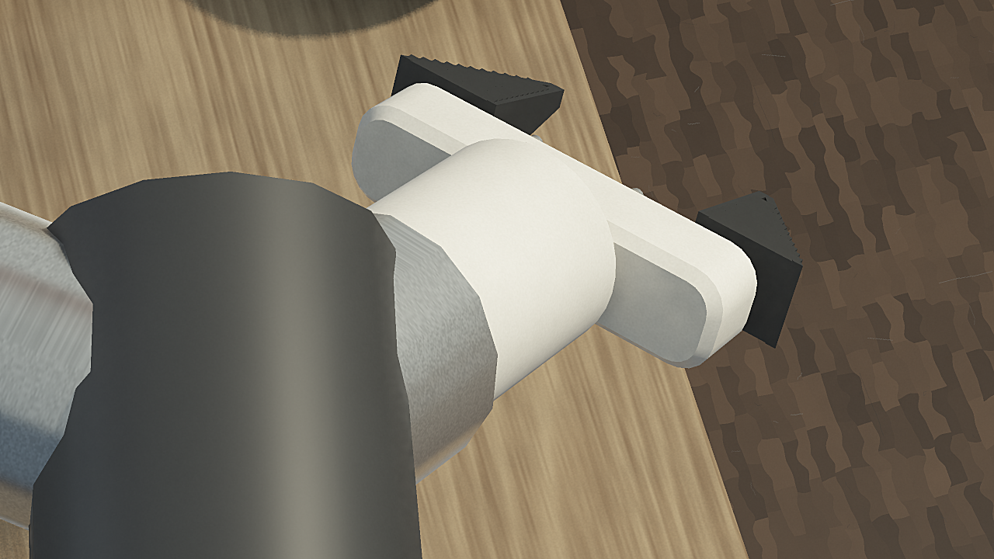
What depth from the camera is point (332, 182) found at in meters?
1.17

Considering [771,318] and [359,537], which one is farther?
[771,318]

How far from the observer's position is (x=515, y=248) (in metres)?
0.78

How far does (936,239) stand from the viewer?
183.2 cm

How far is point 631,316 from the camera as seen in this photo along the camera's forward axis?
32.28 inches

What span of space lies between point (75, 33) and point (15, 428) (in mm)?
528

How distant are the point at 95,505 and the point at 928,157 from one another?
4.084 ft

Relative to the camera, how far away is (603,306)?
2.680 feet

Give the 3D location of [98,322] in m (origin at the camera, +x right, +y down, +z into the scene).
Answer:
(-0.092, 0.010, 0.694)

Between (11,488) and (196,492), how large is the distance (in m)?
0.06

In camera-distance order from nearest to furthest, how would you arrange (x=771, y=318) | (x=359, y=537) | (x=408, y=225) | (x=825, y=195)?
(x=359, y=537), (x=408, y=225), (x=771, y=318), (x=825, y=195)

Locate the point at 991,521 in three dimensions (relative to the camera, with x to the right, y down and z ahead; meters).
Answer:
(0.287, 0.141, 1.743)

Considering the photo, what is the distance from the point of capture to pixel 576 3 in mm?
1919

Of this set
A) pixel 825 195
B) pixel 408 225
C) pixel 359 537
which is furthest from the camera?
pixel 825 195

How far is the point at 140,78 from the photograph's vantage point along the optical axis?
3.901 ft

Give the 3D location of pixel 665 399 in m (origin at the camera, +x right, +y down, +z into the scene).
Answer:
(0.063, 0.045, 1.117)

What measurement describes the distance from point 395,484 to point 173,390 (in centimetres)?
5.7

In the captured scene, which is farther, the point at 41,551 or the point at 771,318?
the point at 771,318

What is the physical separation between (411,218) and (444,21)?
43.9cm

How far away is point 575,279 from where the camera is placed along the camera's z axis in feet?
2.61

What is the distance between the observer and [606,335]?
113.0cm

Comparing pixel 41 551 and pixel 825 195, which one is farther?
pixel 825 195

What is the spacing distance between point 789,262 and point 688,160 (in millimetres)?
1041
